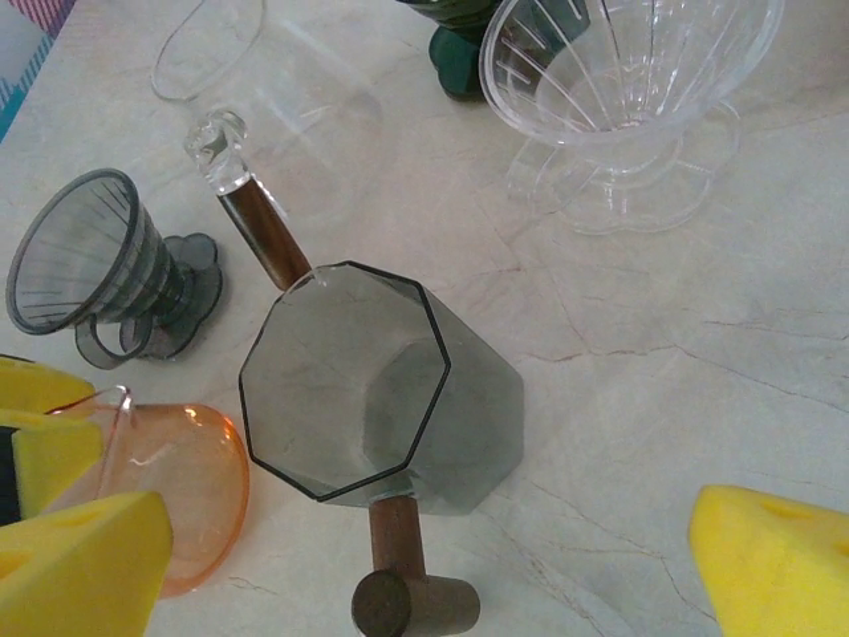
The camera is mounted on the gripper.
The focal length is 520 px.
1. If the picture were flipped upside down, would the wooden handle near (405, 584) be below the smoky grey octagonal dripper near (378, 385)?
No.
2. Using the usual image convention with the origin at the top-left corner, which has a greater row index: the wooden handle near (405, 584) or the smoky grey octagonal dripper near (378, 385)?
The wooden handle.
